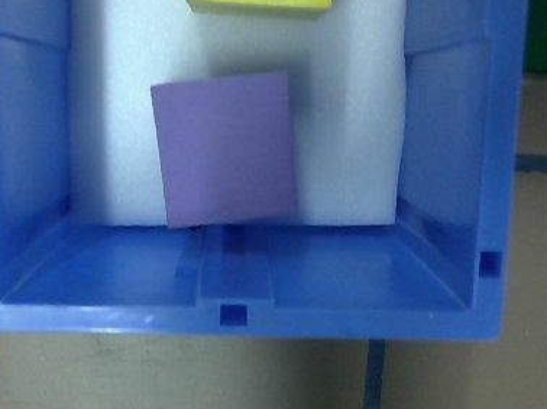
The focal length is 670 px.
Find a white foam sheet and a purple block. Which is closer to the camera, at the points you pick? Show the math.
White foam sheet: pixel (138, 33), depth ≈ 33.3 cm
Purple block: pixel (222, 127), depth ≈ 28.8 cm
Depths: 28.8 < 33.3
Closer: purple block
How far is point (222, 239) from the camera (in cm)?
33.7
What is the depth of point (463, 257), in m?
0.258
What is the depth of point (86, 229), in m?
0.350
